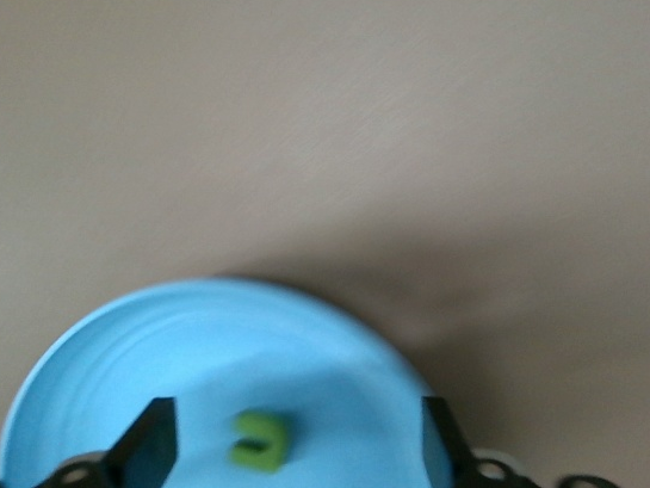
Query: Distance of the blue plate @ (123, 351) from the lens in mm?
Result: 203 mm
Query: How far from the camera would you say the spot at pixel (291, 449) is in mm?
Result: 202 mm
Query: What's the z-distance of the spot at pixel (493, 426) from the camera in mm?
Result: 198 mm
